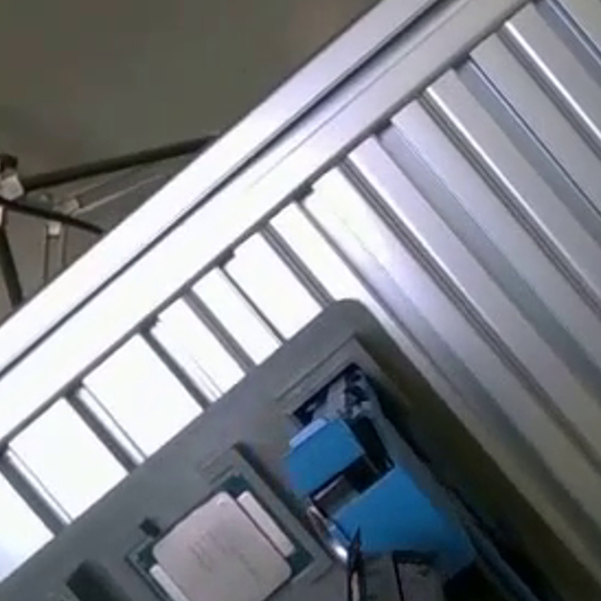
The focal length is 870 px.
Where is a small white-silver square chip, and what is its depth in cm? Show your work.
Location: (213, 553)
Edge pixels: (183, 594), (260, 529)
Size in the image = sqrt((260 - 183)^2 + (594 - 529)^2) = 101 px
Real size ≈ 3.8 cm
Distance = focal length * real size / size in the image = 870 * 3.8 / 101 = 32.7 cm
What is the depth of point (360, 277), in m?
0.352
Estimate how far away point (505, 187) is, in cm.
35.2
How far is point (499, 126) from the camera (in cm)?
35.3
